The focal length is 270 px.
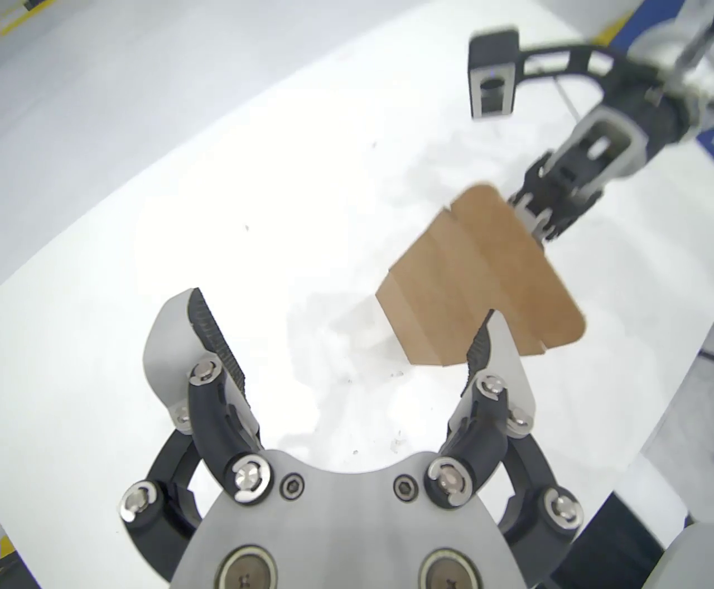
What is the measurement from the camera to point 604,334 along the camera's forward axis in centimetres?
27.8

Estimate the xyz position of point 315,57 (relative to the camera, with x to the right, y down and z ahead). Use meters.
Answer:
(-0.155, -1.183, 1.236)

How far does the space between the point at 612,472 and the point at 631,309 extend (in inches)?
7.04

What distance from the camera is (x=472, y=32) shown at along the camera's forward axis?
0.361m

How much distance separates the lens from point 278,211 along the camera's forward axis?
29.0 centimetres

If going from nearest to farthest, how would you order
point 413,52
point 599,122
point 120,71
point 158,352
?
point 158,352
point 599,122
point 413,52
point 120,71

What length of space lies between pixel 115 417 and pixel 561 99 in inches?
25.87

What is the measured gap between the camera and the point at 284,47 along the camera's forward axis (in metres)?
1.239

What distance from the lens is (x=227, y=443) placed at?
6.5cm

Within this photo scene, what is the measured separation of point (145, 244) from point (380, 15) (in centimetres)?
183.6

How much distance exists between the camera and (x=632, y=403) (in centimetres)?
26.2

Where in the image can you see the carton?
(478,280)

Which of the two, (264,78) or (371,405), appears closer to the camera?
(371,405)

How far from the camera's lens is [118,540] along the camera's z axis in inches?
8.52

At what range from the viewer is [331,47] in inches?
49.46

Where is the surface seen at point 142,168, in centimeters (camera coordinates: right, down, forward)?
(-85.4, -55.3, 106.5)

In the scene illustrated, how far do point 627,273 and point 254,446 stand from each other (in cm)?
42.8

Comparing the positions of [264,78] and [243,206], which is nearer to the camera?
[243,206]
